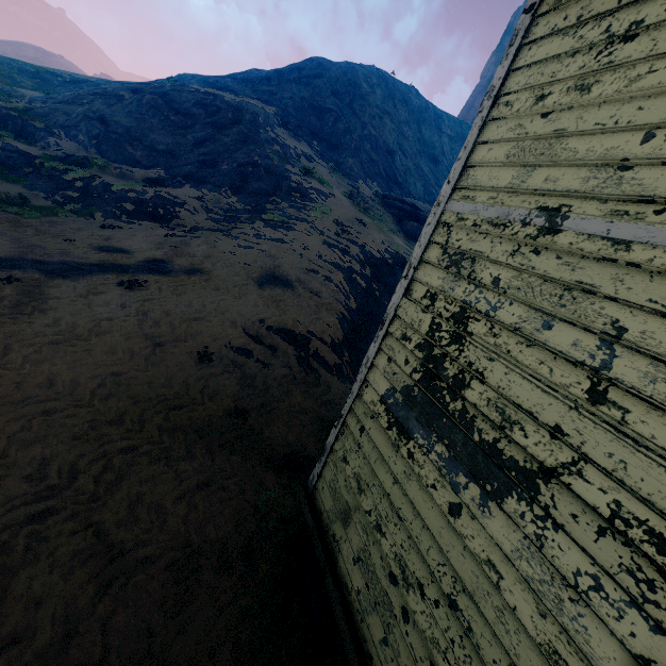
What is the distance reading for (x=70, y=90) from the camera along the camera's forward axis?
117 feet

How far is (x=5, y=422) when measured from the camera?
16.6ft

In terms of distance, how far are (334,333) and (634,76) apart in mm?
9647

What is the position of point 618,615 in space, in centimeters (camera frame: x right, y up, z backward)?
(142, -140, -169)

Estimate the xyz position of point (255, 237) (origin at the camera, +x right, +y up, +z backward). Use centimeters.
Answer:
(-355, 437, -1562)

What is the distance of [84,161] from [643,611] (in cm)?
2662

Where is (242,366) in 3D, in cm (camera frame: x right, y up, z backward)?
(-235, -87, -877)

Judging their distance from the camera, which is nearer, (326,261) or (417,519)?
(417,519)

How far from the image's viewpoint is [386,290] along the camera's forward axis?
1699 cm

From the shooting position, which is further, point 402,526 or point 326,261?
point 326,261

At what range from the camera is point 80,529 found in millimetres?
4140

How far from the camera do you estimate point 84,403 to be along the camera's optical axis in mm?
5889

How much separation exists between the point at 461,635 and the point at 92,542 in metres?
4.16

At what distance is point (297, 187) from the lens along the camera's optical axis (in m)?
21.7

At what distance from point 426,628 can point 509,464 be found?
1.49m

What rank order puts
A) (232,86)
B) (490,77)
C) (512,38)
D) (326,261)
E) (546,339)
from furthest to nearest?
(490,77)
(232,86)
(326,261)
(512,38)
(546,339)

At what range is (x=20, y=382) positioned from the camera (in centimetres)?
573

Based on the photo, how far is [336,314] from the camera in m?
12.6

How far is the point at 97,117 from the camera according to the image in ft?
80.6

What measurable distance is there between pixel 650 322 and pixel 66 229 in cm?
1731

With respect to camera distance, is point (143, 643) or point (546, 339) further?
point (143, 643)

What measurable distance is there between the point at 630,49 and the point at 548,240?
4.24 feet

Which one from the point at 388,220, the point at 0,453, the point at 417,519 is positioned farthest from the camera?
the point at 388,220
